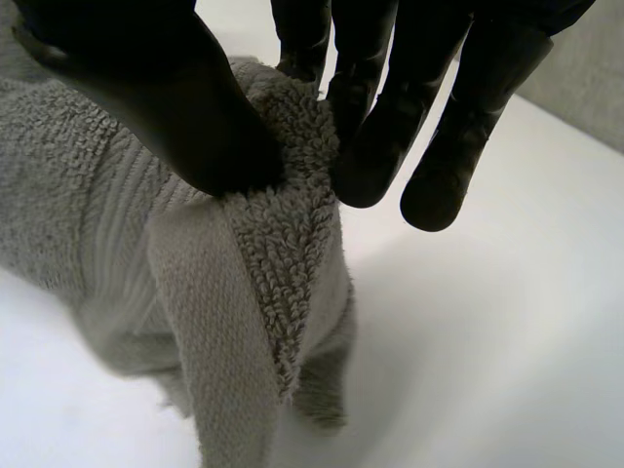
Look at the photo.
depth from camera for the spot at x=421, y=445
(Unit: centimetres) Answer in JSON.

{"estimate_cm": 22.2}

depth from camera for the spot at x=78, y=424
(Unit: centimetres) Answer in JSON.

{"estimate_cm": 20.7}

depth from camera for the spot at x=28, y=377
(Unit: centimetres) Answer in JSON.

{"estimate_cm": 21.9}

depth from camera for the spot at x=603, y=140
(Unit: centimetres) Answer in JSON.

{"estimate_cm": 55.6}

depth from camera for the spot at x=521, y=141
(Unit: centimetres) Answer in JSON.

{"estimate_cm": 51.0}

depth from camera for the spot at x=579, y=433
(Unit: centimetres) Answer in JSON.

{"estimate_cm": 24.3}

